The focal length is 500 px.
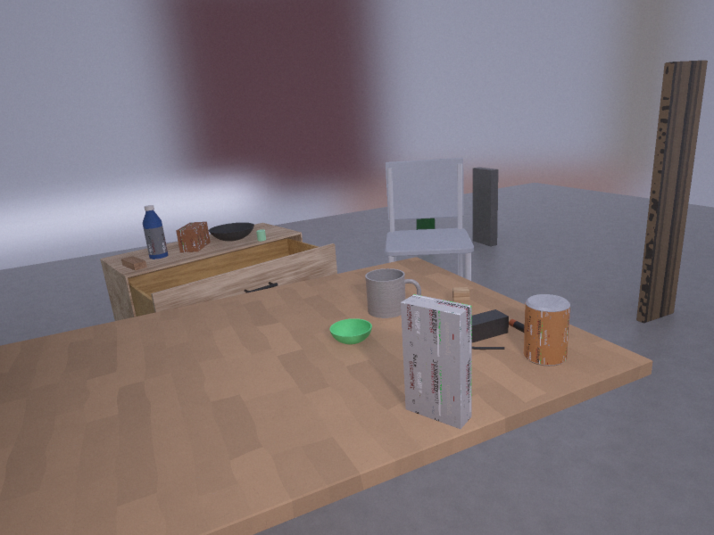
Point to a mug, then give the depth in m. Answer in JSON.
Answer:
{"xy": [386, 292], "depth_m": 1.105}

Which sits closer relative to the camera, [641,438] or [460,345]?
[460,345]

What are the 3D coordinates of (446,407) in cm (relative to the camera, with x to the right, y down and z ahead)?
(13.1, 20.4, 73.1)

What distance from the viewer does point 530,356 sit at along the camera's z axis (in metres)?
0.888

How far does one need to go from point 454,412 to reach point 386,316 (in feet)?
1.372

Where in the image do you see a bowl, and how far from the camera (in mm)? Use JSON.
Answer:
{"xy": [351, 330], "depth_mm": 1056}

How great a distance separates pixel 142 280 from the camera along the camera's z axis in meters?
1.607

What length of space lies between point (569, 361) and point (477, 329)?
6.84 inches

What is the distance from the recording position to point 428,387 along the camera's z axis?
741 mm

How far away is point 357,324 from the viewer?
3.471 ft

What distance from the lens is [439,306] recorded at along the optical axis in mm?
703

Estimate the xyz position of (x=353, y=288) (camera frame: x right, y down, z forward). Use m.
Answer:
(-0.008, 0.056, 1.323)

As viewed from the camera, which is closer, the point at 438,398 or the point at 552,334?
the point at 438,398

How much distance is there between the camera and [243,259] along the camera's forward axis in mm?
1825

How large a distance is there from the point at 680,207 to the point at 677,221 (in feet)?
0.231

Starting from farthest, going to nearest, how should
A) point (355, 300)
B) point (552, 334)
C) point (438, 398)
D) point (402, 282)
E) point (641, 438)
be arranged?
1. point (641, 438)
2. point (355, 300)
3. point (402, 282)
4. point (552, 334)
5. point (438, 398)

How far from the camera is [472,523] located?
1425mm

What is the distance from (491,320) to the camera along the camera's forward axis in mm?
986

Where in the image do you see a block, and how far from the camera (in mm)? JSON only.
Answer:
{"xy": [489, 325], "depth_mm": 987}

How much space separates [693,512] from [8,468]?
5.424ft
